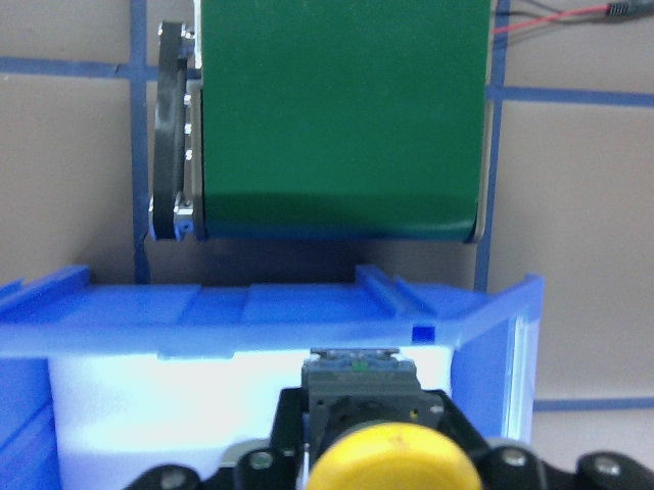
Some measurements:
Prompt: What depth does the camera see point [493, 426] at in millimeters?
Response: 288mm

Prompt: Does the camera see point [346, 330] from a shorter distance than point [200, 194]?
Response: yep

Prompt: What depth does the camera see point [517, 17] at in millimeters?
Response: 323mm

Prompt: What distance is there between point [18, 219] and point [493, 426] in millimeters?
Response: 325mm

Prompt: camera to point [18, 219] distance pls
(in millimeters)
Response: 305mm

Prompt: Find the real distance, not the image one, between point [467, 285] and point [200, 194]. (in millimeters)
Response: 202mm

